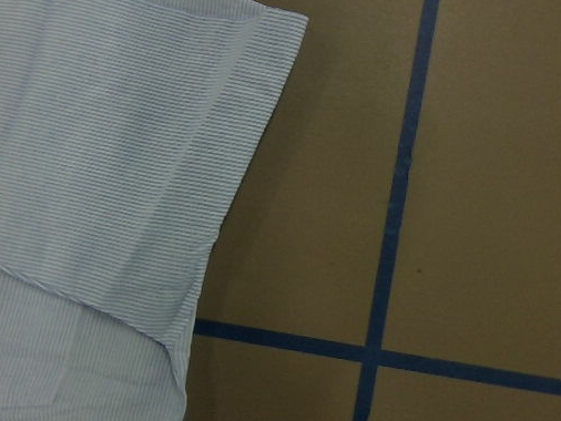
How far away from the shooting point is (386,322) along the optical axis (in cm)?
31.6

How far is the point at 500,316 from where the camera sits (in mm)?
315

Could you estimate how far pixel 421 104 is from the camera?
32.4 cm

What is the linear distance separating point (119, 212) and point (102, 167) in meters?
0.030

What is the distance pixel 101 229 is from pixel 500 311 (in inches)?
9.89

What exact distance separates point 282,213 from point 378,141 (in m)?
0.076

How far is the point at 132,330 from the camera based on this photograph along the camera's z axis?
0.316 meters

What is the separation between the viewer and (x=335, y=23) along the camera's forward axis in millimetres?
328

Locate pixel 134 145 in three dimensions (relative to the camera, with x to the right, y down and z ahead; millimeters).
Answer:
(-91, -41, 322)

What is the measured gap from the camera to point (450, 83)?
0.324m

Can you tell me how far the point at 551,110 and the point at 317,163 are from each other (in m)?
0.153

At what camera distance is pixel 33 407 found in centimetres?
31.2

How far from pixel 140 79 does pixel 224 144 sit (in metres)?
0.070

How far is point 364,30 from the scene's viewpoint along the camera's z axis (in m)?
0.328

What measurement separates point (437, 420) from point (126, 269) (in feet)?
0.687

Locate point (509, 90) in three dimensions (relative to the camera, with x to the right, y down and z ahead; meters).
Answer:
(0.146, -0.077, 0.323)

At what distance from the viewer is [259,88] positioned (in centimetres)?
31.9

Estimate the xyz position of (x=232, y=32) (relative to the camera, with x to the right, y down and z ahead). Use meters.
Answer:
(-0.031, -0.114, 0.326)
